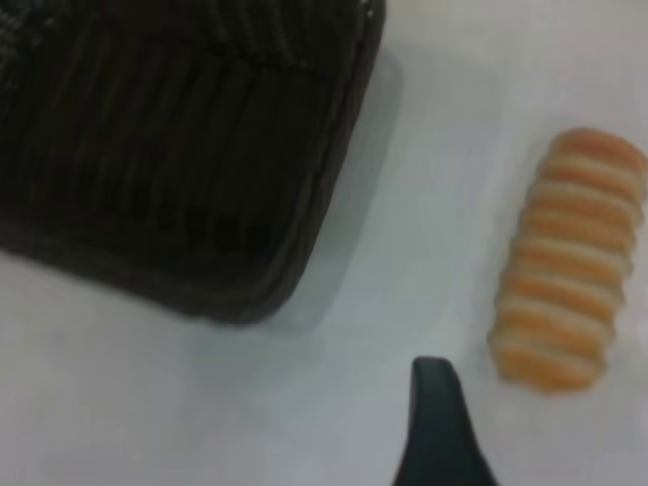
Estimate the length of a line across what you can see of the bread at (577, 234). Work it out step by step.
Physical size ~ 14.8 cm
Edges: (534, 387), (607, 133)
Size in pixels = sqrt((607 - 534)**2 + (387 - 133)**2) = 264 px
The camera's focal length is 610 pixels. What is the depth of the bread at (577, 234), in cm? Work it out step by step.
Depth = focal length * physical size / size in pixels = 610 * 14.8 / 264 = 34.2 cm
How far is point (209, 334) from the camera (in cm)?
39.9
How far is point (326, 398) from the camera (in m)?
0.375
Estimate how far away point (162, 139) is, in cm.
43.7
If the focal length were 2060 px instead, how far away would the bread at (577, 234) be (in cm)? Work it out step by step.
Depth = focal length * physical size / size in pixels = 2060 * 14.8 / 264 = 115.5 cm
